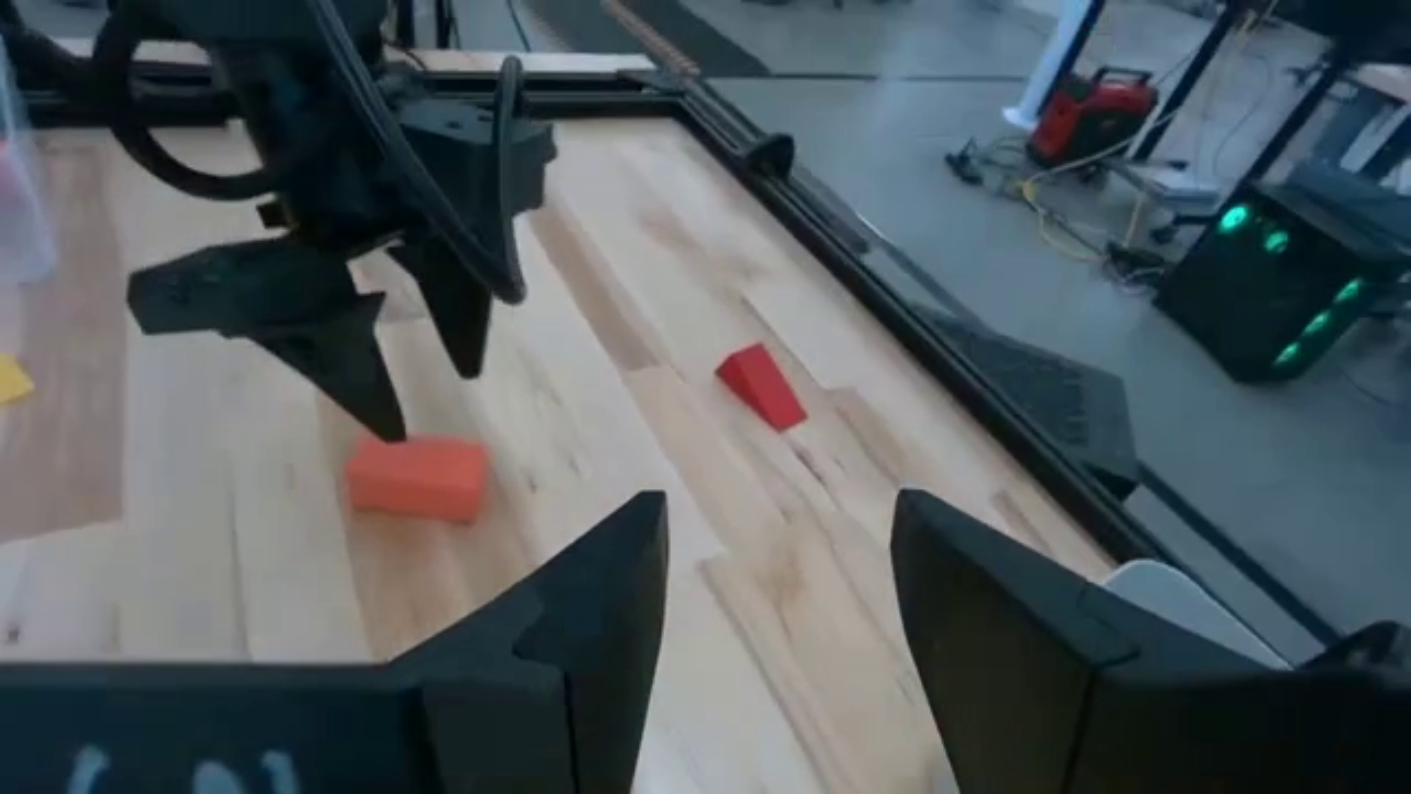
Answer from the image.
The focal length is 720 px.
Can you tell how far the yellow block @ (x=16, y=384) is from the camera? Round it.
37 cm.

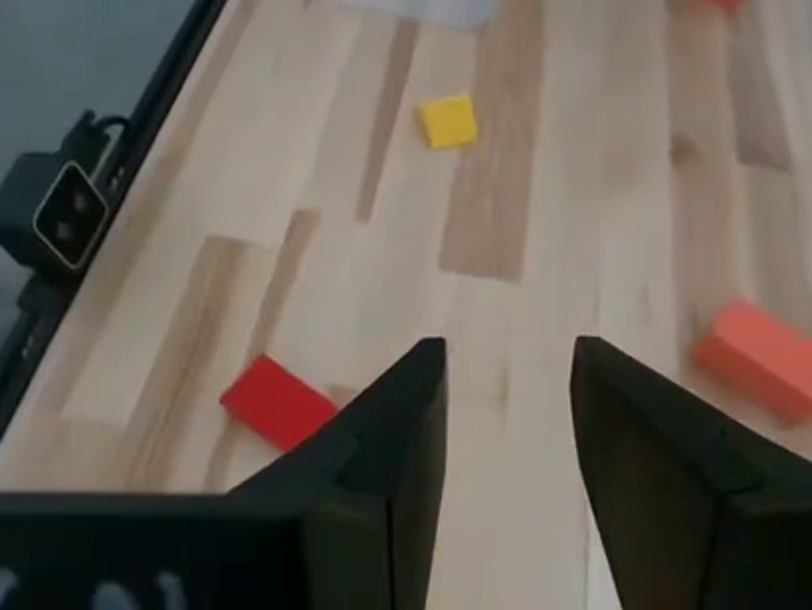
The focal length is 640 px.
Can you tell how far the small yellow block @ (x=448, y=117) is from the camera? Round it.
40 cm.

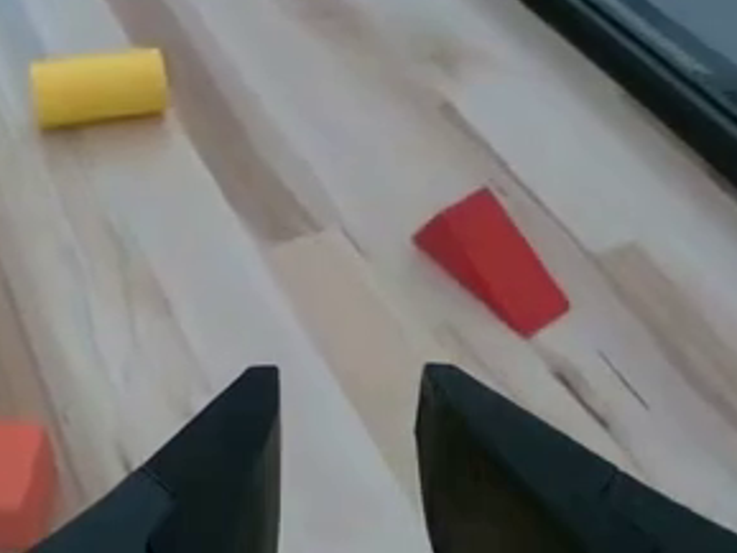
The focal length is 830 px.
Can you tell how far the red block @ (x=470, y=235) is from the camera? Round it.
33 cm.

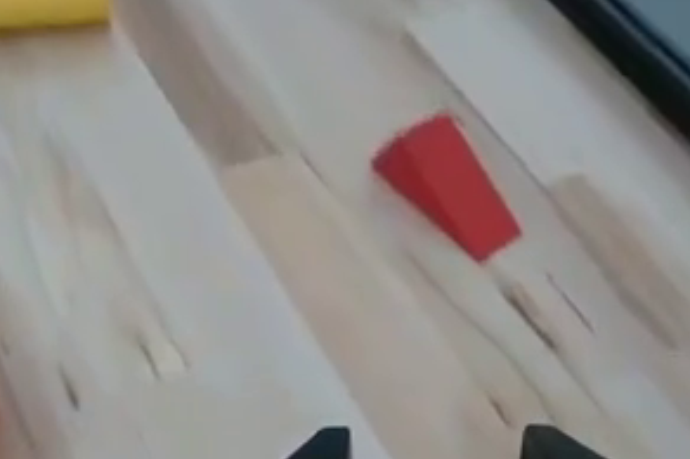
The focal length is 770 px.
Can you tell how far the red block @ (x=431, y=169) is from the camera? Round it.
31 cm.

